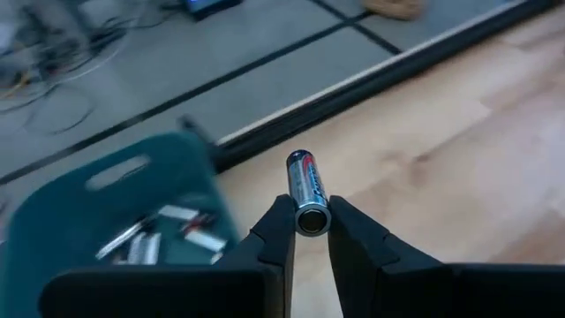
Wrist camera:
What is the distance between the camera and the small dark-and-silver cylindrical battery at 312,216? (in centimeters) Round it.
10cm
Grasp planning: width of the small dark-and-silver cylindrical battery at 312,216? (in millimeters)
12mm
